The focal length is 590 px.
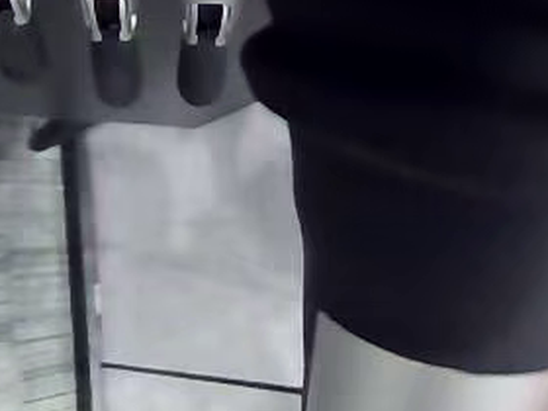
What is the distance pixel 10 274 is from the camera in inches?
24.97

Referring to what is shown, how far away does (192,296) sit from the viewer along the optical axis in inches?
24.12

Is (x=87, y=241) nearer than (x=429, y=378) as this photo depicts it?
No

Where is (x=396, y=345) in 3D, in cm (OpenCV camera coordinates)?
(1.5, 1.7, 7.6)

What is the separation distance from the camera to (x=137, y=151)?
0.63m

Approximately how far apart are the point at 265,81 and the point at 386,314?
3.2 centimetres

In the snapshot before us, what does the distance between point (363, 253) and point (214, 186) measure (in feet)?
1.74

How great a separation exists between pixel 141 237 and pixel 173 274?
5.5cm

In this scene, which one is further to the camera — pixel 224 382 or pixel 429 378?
pixel 224 382

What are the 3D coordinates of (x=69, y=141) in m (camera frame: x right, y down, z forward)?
(-0.237, -0.074, 0.661)

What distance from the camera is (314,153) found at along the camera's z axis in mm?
67

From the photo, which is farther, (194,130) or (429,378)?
(194,130)

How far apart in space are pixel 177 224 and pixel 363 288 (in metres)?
0.56

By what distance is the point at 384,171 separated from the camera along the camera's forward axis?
0.06 m

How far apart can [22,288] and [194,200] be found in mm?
221

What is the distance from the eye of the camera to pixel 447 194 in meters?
0.06

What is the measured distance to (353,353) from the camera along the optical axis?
8.2 cm

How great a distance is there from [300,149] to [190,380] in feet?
1.92

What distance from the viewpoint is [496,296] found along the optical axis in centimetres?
6.9

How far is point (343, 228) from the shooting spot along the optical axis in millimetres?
73

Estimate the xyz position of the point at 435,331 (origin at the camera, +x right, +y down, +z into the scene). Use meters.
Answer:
(0.019, 0.015, 0.073)
